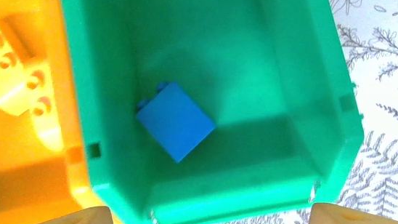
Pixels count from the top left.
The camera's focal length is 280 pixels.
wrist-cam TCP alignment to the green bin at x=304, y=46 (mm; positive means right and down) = (48, -41)
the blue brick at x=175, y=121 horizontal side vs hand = left
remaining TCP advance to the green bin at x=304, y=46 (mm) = 72
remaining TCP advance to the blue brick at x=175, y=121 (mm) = 81
